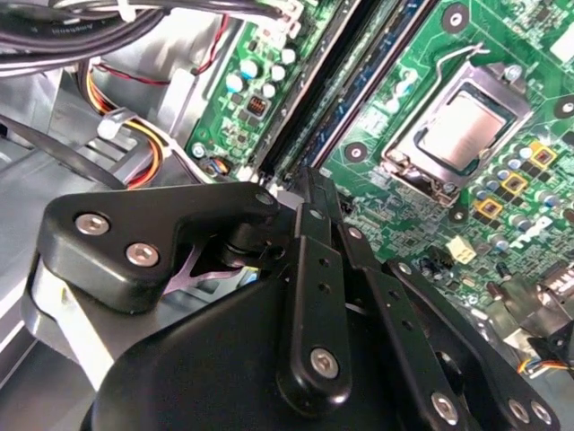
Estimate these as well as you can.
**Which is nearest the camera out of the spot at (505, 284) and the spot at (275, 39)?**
spot at (275, 39)

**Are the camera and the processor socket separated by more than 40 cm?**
No.

